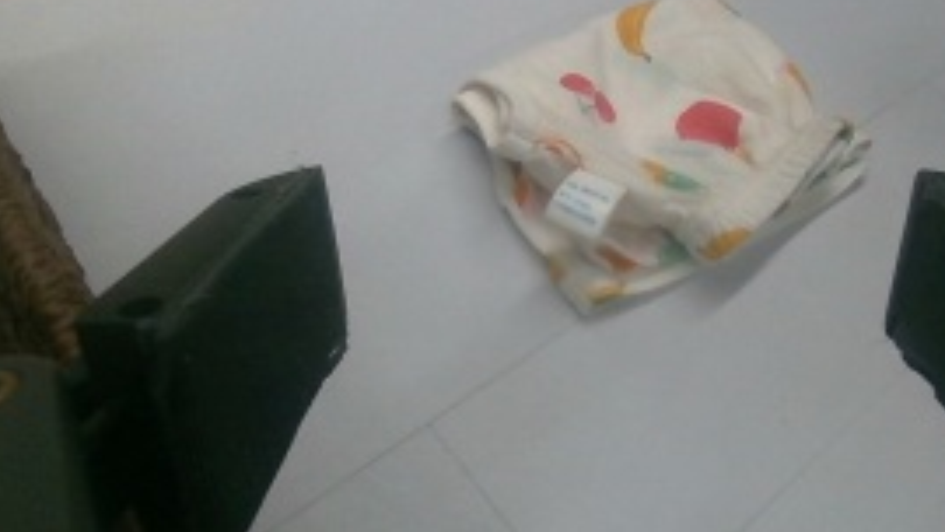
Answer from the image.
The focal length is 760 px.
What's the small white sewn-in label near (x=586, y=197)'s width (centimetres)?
around 2.1 cm
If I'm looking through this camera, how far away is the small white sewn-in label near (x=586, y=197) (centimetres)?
around 26.8 cm
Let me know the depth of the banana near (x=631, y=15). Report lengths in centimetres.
around 35.8 cm
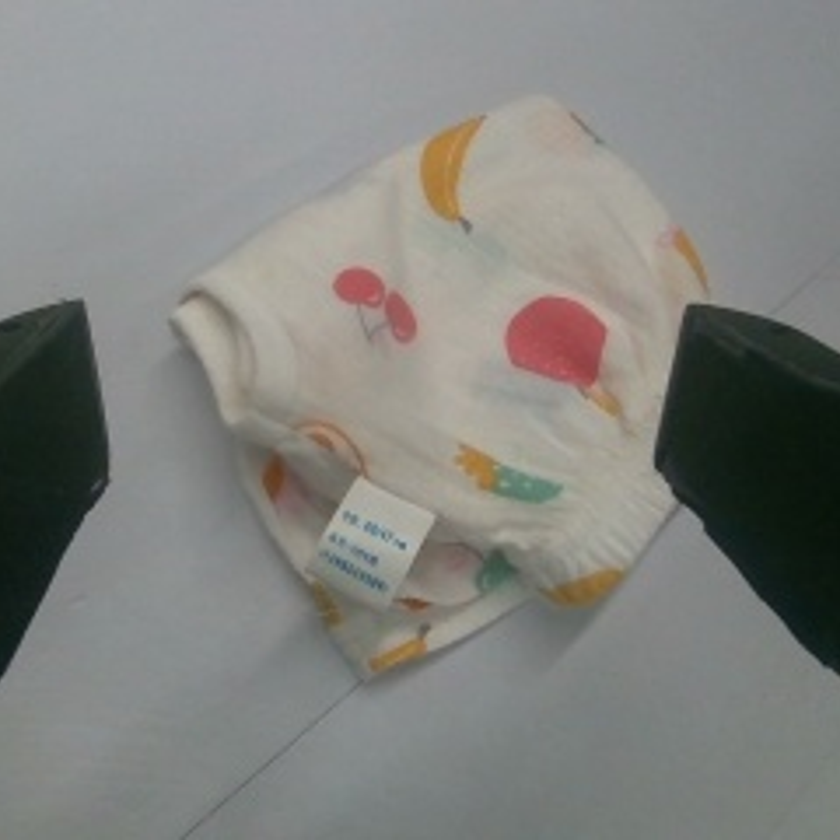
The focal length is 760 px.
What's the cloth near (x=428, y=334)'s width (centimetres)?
around 14.7 cm
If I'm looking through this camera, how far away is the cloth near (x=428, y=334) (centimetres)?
around 22.3 cm
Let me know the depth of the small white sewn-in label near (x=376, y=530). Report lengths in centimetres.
around 16.9 cm
